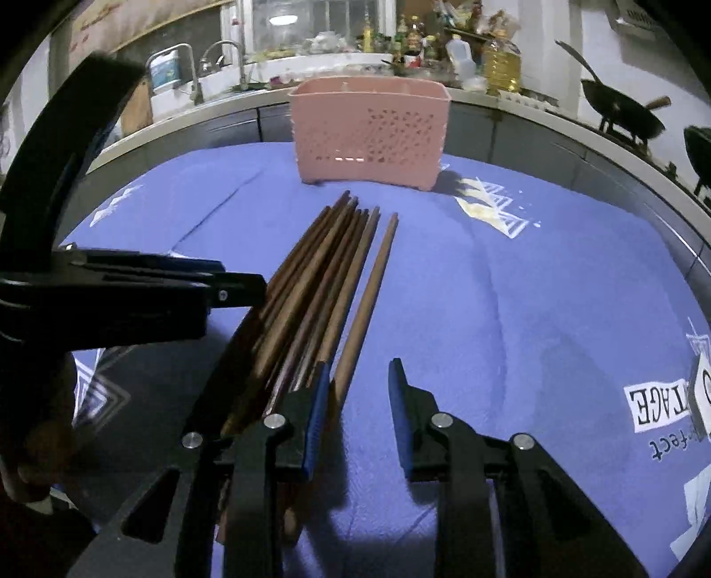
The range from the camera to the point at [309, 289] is 16.8cm.
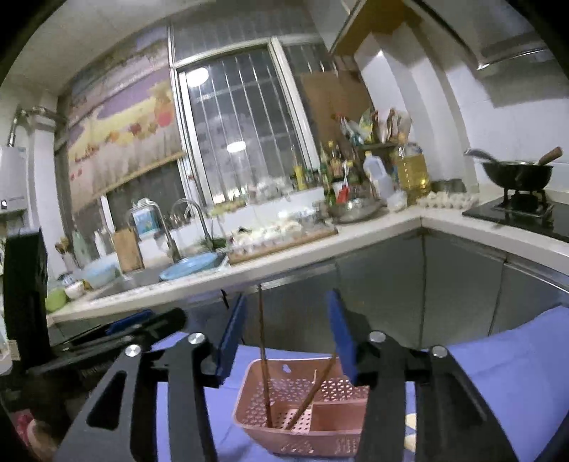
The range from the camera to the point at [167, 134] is 106.5cm.
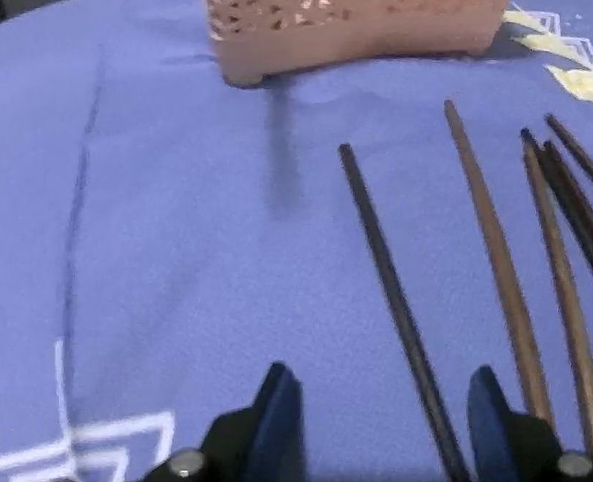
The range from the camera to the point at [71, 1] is 31.8cm.
